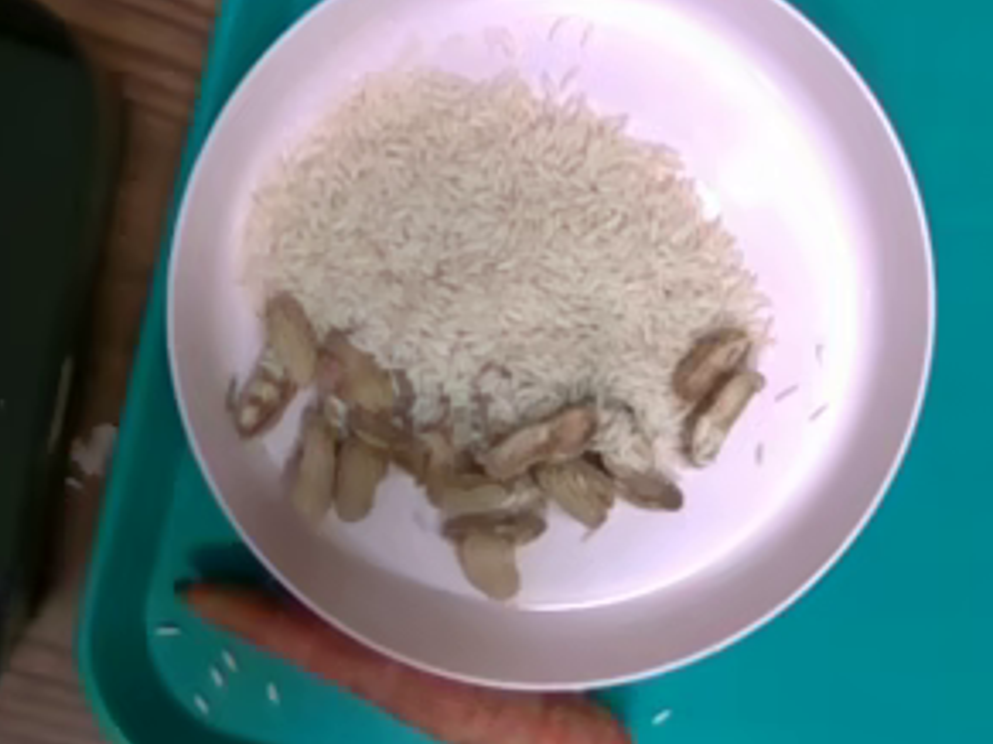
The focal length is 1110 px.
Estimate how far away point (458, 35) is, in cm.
26.9
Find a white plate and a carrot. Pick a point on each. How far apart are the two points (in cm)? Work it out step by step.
White plate: pixel (551, 1), depth ≈ 26.7 cm
Carrot: pixel (551, 738), depth ≈ 29.1 cm
Offset in the image plane ≈ 18.5 cm
Depth offset = 29.1 - 26.7 = 2.4 cm
Straight-line distance = √(offset in the image plane² + depth offset²) = √(18.5² + 2.4²) = 18.7 cm
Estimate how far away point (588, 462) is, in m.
0.285
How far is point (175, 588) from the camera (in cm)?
30.3
